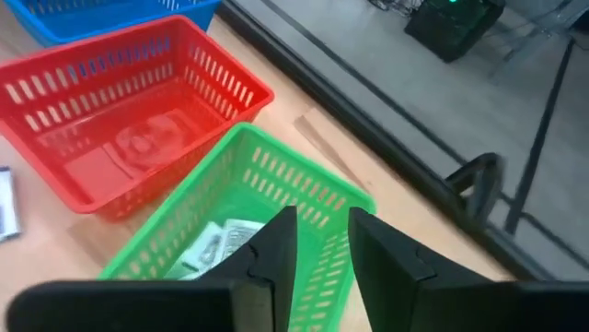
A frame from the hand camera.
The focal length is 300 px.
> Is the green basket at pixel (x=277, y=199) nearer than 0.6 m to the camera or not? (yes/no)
Yes.
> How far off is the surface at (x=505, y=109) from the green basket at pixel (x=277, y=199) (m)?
Approximately 2.737 m.
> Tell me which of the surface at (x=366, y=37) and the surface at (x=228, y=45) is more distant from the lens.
The surface at (x=366, y=37).
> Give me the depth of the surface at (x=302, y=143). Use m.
Approximately 0.292 m.
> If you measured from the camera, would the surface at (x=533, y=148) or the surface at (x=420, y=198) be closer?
The surface at (x=420, y=198).
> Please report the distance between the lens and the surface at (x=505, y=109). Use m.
Approximately 2.349 m.
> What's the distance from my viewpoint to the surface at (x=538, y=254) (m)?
Approximately 1.580 m.
